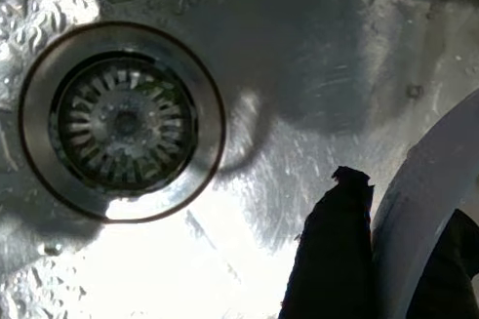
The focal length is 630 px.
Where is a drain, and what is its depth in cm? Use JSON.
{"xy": [120, 109], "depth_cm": 38.7}
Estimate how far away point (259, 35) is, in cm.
39.5
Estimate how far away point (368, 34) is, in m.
0.415
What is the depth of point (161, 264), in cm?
41.2
